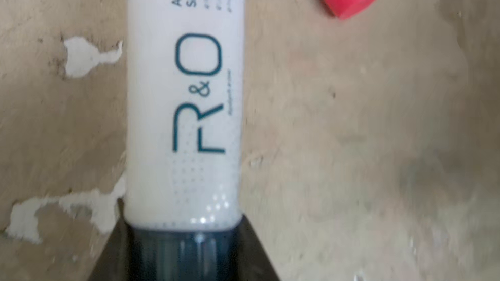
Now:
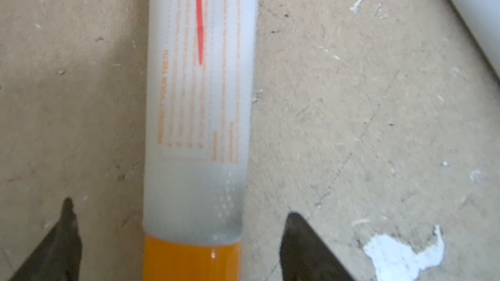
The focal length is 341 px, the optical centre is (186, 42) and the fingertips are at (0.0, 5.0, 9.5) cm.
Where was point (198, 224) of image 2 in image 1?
out of view
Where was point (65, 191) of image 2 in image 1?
out of view
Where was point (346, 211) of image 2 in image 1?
[59, 19]
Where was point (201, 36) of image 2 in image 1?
out of view
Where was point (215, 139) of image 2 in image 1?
out of view
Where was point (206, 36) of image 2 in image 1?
out of view
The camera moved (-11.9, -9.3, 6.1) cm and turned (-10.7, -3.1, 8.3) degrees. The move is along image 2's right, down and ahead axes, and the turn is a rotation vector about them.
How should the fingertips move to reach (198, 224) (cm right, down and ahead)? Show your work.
In image 1: out of view, so can't triangulate
Estimated depth ≈ 8.9 cm
Right of the camera ≈ 0.3 cm
Down from the camera ≈ 4.5 cm
From the fingertips = (right, down, depth) − fingertips = (0.3, 4.5, 8.9) − (0.0, 5.0, 9.5) = (0.3, -0.5, -0.6) cm
Would the fingertips close on that exact spot? yes
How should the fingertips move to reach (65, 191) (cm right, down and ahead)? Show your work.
In image 1: out of view, so can't triangulate
Estimated depth ≈ 11.5 cm
Right of the camera ≈ -4.1 cm
Down from the camera ≈ 4.7 cm
From the fingertips = (right, down, depth) − fingertips = (-4.1, 4.7, 11.5) − (0.0, 5.0, 9.5) = (-4.1, -0.3, 2.0) cm
Would the fingertips close on that exact spot? no
